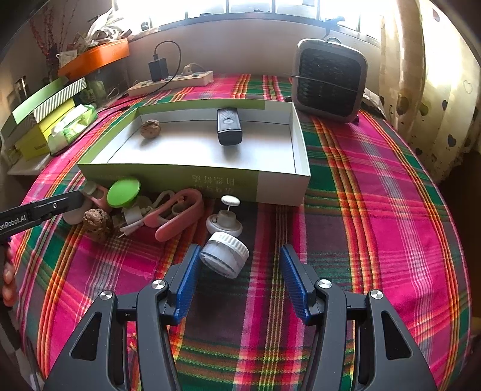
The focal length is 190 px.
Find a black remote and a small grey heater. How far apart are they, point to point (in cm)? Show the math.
Black remote: pixel (229, 125), depth ≈ 19.4 cm
Small grey heater: pixel (329, 80), depth ≈ 20.6 cm
Offset in the image plane ≈ 17.3 cm
Depth offset = 20.6 − 19.4 = 1.2 cm
Straight-line distance = √(offset in the image plane² + depth offset²) = √(17.3² + 1.2²) = 17.3 cm
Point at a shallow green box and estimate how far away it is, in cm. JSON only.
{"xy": [192, 174], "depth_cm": 13.6}
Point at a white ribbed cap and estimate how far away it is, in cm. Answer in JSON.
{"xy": [225, 255], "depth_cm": 10.3}
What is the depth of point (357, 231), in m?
0.133
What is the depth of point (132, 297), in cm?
6.8
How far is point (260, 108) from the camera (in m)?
0.223
